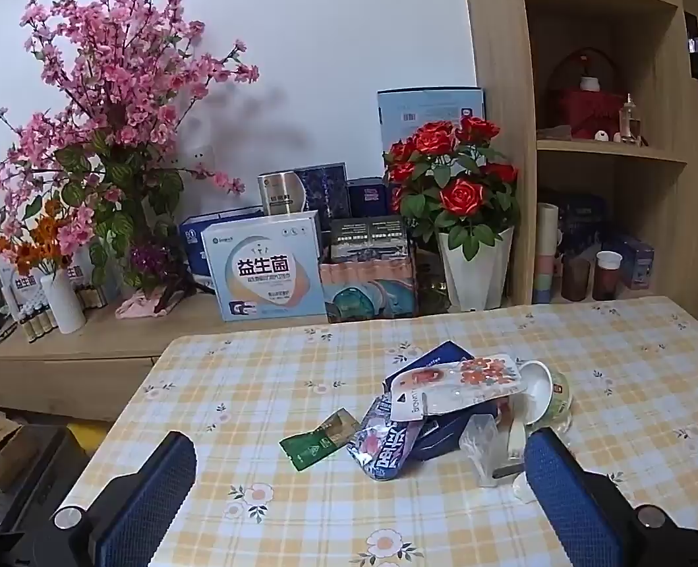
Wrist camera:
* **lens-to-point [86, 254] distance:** 112.4 centimetres
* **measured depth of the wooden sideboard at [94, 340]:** 100.9 centimetres
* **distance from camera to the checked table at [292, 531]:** 39.8 centimetres
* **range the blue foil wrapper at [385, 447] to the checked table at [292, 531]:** 15.4 centimetres
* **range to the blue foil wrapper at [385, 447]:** 46.5 centimetres
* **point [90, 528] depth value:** 6.1 centimetres
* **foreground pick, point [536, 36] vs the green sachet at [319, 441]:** the green sachet at [319, 441]
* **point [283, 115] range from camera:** 106.9 centimetres
